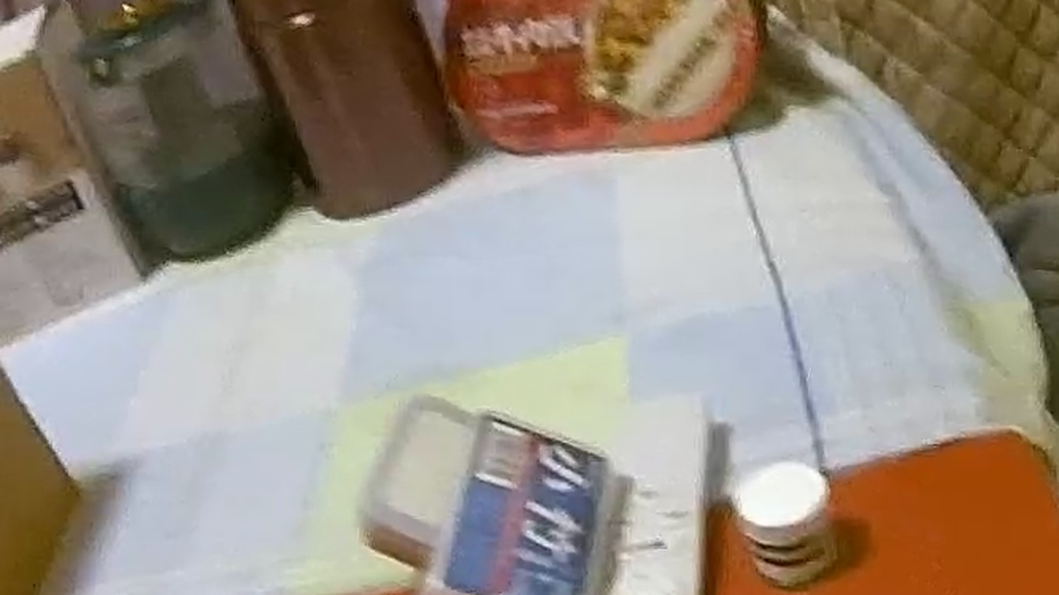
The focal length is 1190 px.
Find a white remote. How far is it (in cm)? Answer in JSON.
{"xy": [653, 584], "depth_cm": 41.1}
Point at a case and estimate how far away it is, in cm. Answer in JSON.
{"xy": [502, 529], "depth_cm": 40.1}
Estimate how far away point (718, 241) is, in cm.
60.2
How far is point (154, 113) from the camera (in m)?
0.677
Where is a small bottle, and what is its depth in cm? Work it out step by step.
Pixel: (786, 524)
Edge pixels: (778, 464), (790, 589)
Apparent size = √((790 - 778)² + (589 - 464)²) = 126 px
Physical size ≈ 4.4 cm
Distance from the camera = focal length · physical size / apparent size = 1190 · 4.4 / 126 = 41.6 cm
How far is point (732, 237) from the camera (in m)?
0.602
